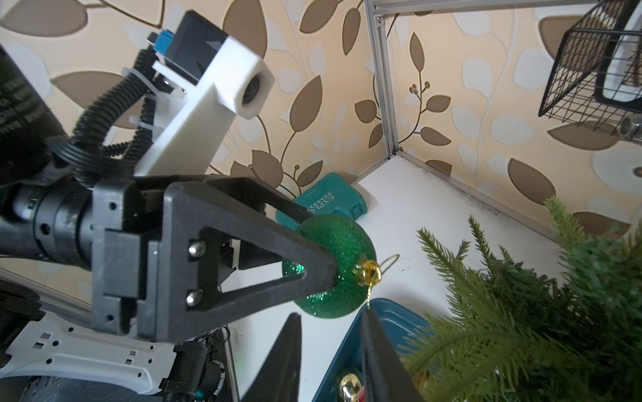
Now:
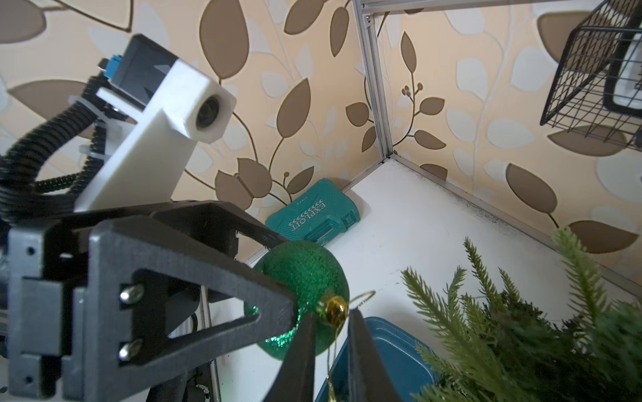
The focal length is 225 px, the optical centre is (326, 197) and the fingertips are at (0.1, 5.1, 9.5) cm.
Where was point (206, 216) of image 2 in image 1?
[240, 189]
